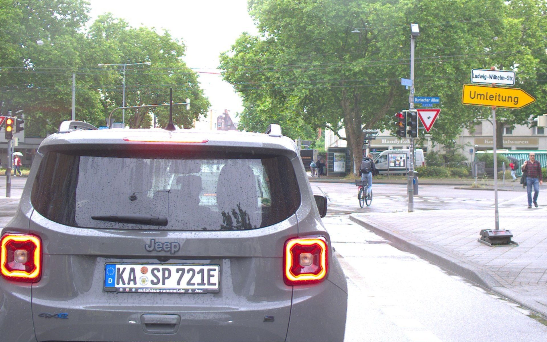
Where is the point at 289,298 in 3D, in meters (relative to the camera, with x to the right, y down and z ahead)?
(0.08, 0.60, 4.50)

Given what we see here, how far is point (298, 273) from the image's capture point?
454 centimetres

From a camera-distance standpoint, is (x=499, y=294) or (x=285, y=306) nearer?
(x=285, y=306)

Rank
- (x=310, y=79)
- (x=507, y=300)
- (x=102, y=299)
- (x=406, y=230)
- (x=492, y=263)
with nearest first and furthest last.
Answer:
1. (x=102, y=299)
2. (x=507, y=300)
3. (x=492, y=263)
4. (x=406, y=230)
5. (x=310, y=79)

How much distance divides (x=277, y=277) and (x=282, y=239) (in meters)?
0.17

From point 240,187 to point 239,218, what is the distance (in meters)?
0.16

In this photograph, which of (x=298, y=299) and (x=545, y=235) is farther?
(x=545, y=235)

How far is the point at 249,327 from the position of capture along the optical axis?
4383mm

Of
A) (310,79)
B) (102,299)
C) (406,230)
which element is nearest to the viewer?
(102,299)

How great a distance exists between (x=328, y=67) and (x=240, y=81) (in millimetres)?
8228

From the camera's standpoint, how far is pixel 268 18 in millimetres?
72419

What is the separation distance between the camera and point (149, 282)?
4.36m

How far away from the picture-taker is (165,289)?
436 centimetres

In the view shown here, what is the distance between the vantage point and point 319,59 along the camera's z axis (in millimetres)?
72065

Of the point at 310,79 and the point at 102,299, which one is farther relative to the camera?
the point at 310,79

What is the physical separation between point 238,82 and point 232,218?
73.0 m

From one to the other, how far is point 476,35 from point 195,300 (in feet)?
224

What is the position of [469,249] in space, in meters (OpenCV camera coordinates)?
(3.26, 1.34, 16.10)

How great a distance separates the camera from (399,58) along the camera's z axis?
74000 mm

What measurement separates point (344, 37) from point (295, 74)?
4440 mm

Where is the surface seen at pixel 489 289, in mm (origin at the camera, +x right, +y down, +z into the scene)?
(2691, 1505, 12088)

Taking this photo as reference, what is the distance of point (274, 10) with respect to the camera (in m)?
72.1

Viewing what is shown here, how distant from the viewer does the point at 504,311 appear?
10321mm
